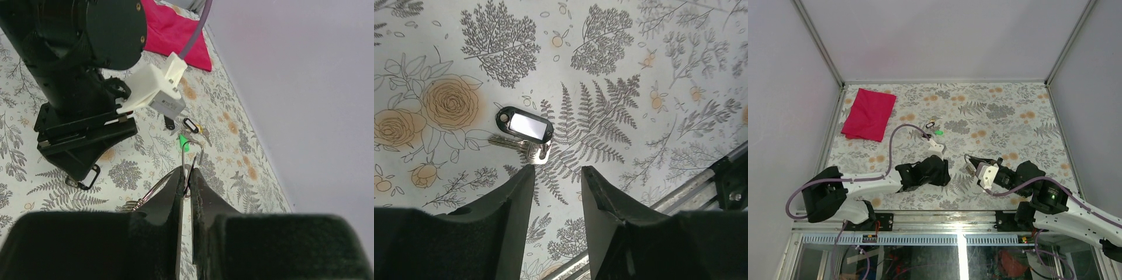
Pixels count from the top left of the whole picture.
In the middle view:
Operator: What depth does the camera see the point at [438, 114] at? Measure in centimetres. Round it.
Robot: 17 cm
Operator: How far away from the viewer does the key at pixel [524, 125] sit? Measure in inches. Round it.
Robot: 7 in
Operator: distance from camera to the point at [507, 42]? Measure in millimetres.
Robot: 175 mm
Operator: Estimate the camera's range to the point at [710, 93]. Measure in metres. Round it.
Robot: 0.26 m
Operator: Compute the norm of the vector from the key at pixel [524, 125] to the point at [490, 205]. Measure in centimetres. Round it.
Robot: 11 cm
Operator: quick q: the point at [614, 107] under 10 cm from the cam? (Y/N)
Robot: N
